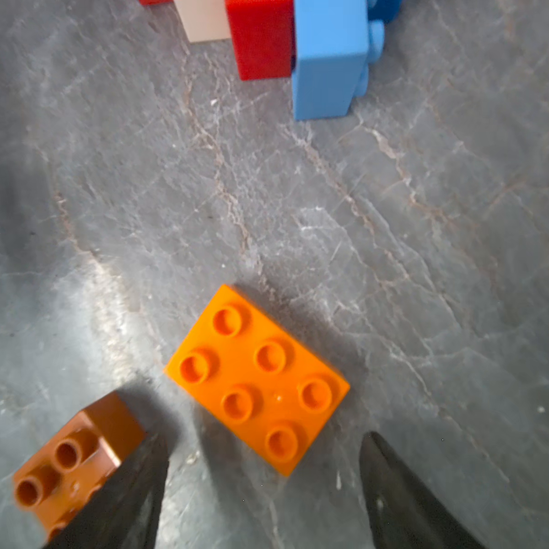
Operator: Based on the wrist camera, what up or down move of the end effector aligns it with the orange oblong studded plastic brick near 265,385?
Robot: Up by 1.8cm
Operator: Measure how far the blue brick near 338,42 is from the gripper's fingertips.
(A) 11.1cm
(B) 16.4cm
(C) 7.5cm
(D) 24.1cm
Robot: A
Operator: Along the approach direction, how far must the gripper still advance to reach the orange oblong studded plastic brick near 265,385?
Robot: 0.6cm
